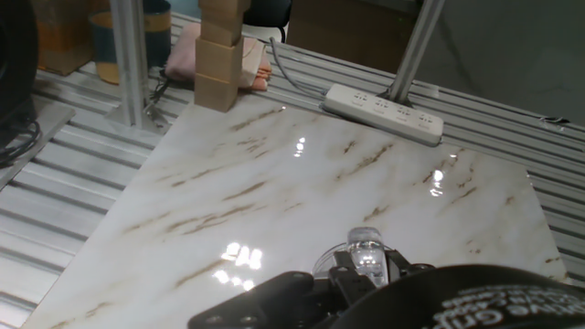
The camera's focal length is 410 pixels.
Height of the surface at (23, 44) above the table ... 0.118 meters
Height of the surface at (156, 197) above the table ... 0.000 meters
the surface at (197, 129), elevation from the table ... 0.000 meters
